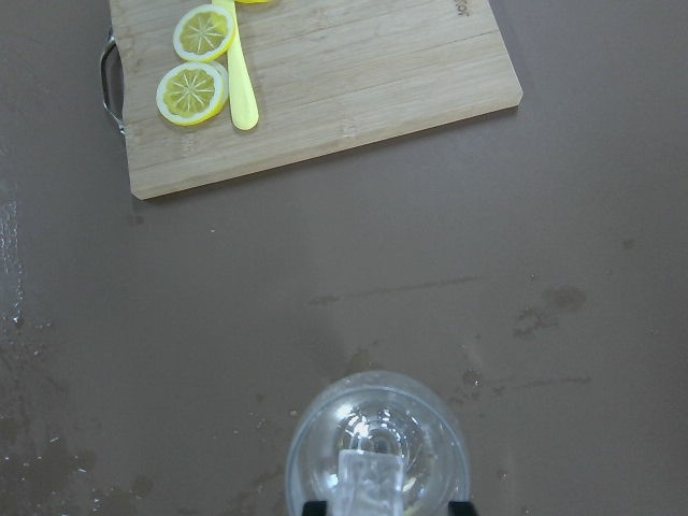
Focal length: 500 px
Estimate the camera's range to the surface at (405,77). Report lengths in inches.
Approx. 16.2 inches
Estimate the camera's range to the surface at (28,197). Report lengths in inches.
Approx. 17.1 inches
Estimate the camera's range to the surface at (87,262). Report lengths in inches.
Approx. 16.2 inches
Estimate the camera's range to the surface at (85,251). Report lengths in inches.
Approx. 16.4 inches
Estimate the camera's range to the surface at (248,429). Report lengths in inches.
Approx. 14.4 inches
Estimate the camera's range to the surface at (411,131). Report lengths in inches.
Approx. 16.3 inches
